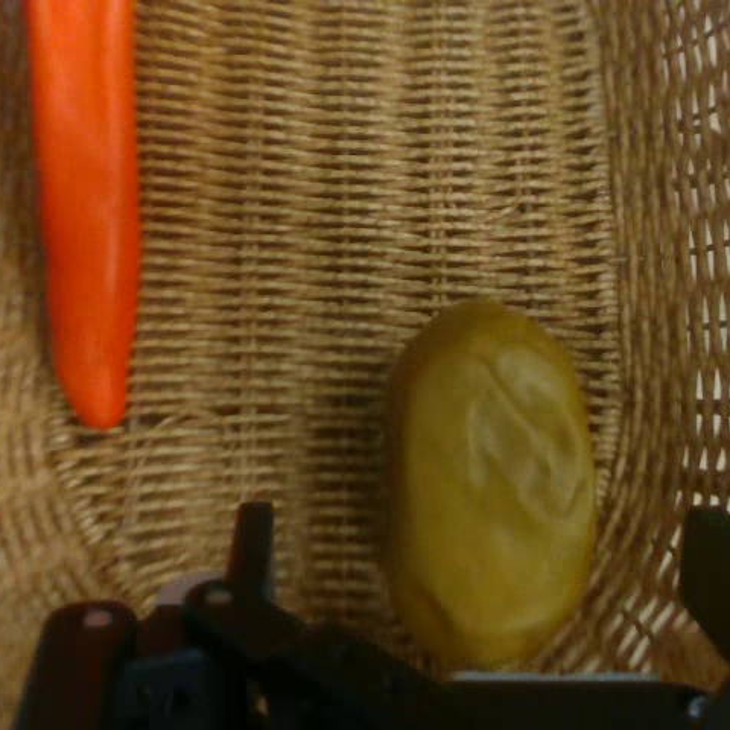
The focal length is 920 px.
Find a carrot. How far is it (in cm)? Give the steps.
Location: (90, 196)
Edges: (42, 215), (139, 211)
Size in pixels = √((139 - 42)² + (215 - 211)²) = 97 px
True size ≈ 2.5 cm
Depth = focal length × true size / size in pixels = 920 × 2.5 / 97 = 23.7 cm
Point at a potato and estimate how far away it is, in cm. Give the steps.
Location: (490, 478)
Edges: (387, 484), (595, 484)
Size in pixels = 595 - 387 = 208 px
True size ≈ 5.1 cm
Depth = focal length × true size / size in pixels = 920 × 5.1 / 208 = 22.6 cm
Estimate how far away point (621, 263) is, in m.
0.27
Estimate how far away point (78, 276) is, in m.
0.24
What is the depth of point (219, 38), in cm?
27.8
